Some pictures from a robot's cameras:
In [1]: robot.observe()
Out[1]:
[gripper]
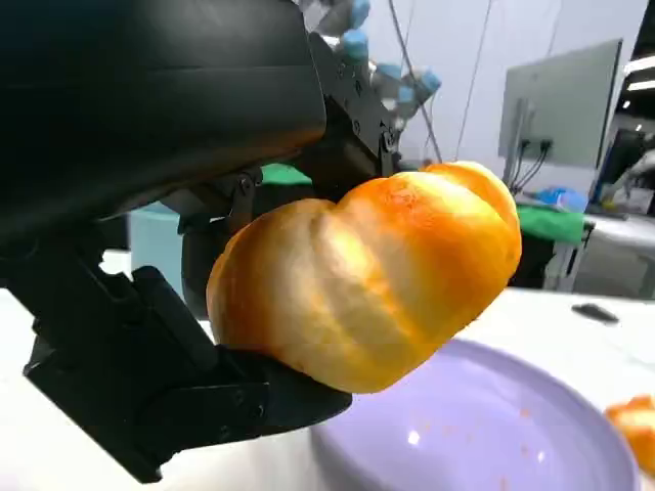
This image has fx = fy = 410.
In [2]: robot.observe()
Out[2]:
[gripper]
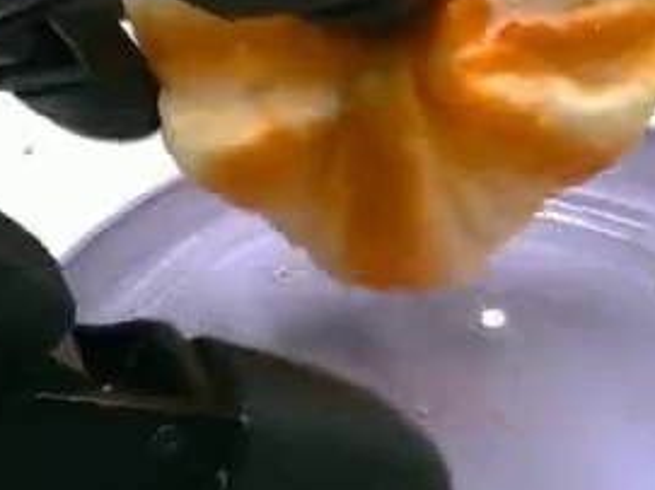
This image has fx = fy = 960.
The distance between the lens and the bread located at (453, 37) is 6.0in.
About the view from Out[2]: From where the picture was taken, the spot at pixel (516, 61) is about 5.9in away.
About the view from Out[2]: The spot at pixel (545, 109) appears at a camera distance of 5.9in.
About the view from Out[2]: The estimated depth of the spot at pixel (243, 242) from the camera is 9.9in.
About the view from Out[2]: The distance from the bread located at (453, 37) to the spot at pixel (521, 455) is 3.7in.
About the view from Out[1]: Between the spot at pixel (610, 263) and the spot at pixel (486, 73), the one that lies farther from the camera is the spot at pixel (610, 263).
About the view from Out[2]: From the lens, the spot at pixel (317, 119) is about 6.3in away.
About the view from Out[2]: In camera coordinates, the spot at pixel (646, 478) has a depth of 7.7in.
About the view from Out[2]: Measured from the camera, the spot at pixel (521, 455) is 8.0in away.
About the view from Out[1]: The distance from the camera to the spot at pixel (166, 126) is 2.4in.
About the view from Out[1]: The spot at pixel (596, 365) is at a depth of 16.1in.
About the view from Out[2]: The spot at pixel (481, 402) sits 8.5in from the camera.
